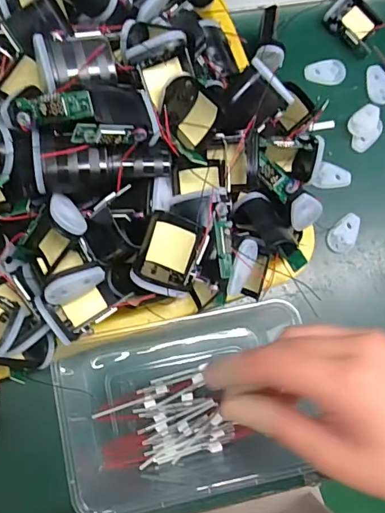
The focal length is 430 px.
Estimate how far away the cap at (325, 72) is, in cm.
37.9
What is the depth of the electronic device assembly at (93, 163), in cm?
24.9
